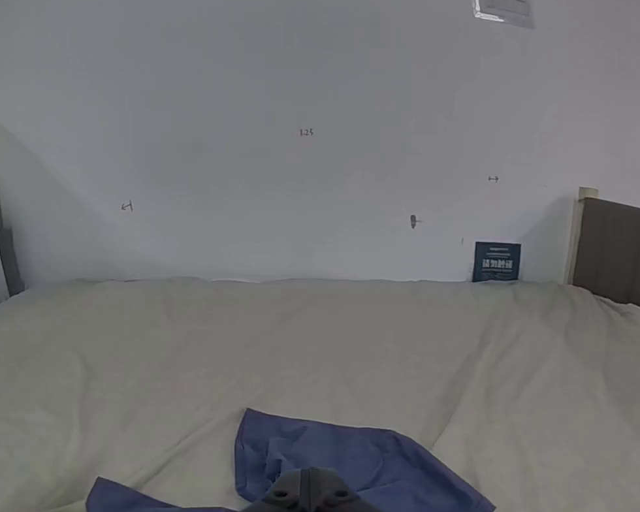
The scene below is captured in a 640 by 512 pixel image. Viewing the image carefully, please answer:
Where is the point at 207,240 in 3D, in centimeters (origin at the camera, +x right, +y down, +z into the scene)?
(-37.8, -6.1, 121.9)

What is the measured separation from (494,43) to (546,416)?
3.791 feet

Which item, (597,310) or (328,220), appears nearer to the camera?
(597,310)

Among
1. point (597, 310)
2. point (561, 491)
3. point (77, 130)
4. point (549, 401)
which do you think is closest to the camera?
point (561, 491)

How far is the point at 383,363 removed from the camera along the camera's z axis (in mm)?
619

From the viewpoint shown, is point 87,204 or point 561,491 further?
point 87,204

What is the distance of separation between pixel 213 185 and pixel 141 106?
1.298 feet

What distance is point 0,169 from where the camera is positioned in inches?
46.25

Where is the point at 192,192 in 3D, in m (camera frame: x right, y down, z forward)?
(-0.421, -0.220, 1.191)

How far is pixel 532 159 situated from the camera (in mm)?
1127

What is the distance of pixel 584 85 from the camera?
1.05 metres

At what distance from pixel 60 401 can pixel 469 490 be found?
24.34 inches

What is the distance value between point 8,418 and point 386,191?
113.7cm

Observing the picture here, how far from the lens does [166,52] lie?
3.572ft

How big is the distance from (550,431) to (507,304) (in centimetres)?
51.5

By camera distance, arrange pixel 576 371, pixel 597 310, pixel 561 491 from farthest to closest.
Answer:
pixel 597 310 > pixel 576 371 > pixel 561 491

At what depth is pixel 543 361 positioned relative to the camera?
59.2 centimetres

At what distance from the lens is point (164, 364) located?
61.2 cm

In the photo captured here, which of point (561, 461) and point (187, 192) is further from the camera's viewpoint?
point (187, 192)

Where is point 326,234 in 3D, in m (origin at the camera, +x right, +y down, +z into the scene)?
(0.020, -0.072, 1.207)

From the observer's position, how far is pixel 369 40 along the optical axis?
3.515 feet

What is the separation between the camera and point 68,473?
0.34 meters

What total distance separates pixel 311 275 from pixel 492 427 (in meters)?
0.86
